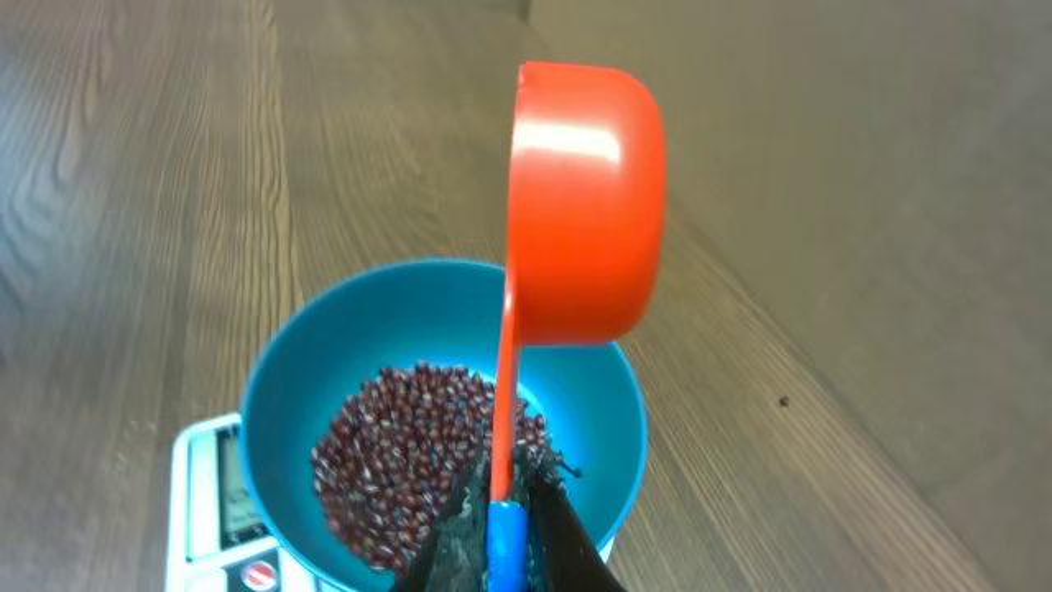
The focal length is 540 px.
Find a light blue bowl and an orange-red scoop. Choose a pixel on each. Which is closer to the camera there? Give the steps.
Light blue bowl: at (415, 311), depth: about 29.4 cm
Orange-red scoop: at (585, 189), depth: about 9.6 cm
Compare the depths: 9.6 < 29.4
Closer: orange-red scoop
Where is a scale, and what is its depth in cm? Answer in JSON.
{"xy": [227, 558], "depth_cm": 24.4}
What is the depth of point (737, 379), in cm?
40.3
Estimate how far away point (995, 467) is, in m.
0.315
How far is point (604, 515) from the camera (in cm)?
21.8
